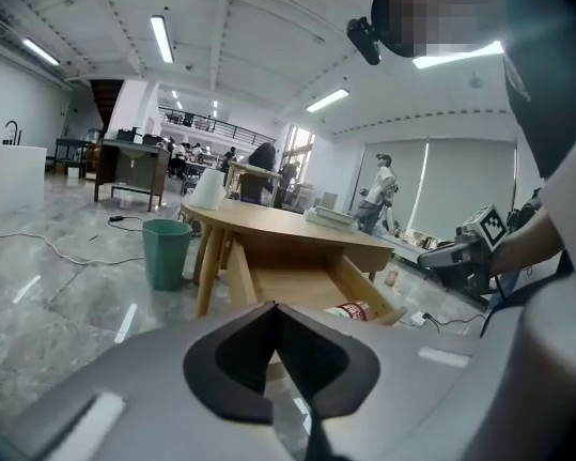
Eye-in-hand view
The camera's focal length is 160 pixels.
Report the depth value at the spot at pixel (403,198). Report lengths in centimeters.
305.4
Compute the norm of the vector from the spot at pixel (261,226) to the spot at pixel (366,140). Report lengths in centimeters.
467.8
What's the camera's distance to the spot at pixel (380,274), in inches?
72.2
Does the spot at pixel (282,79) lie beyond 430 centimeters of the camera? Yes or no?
no
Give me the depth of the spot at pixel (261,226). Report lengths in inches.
15.1
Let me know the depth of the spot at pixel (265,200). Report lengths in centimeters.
185.2
